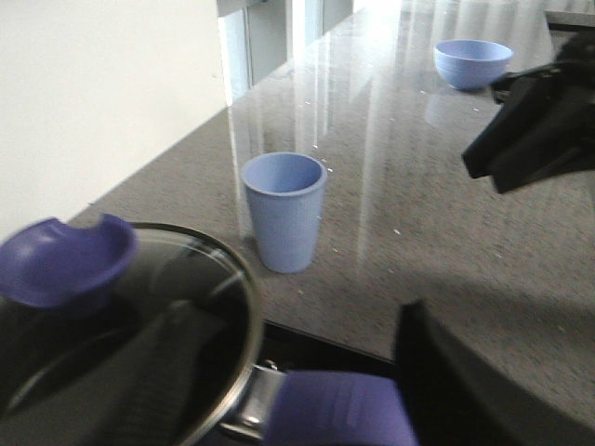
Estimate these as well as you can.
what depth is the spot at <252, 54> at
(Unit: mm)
1799 mm
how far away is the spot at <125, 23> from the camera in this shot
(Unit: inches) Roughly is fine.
23 in
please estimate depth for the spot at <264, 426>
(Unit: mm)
209 mm
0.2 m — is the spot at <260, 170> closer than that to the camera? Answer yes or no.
no
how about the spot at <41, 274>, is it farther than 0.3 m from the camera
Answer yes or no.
no
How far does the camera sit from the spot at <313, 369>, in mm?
381 mm
